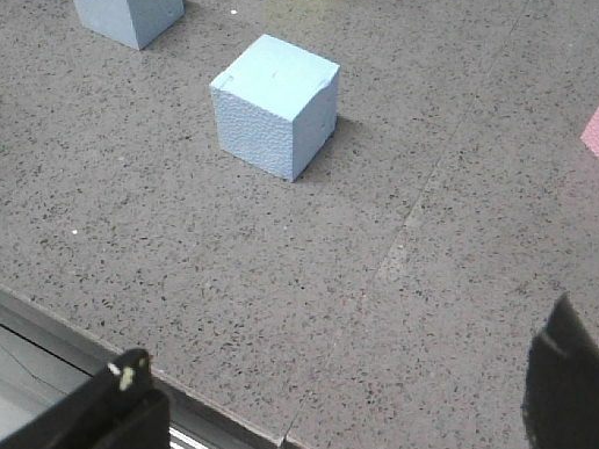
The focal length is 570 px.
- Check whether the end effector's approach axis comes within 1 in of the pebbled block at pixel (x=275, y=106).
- no
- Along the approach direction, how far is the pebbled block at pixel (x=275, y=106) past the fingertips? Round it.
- ~25 cm
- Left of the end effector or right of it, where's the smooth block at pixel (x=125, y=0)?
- left
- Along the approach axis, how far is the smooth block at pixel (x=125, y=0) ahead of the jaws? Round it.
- ~35 cm
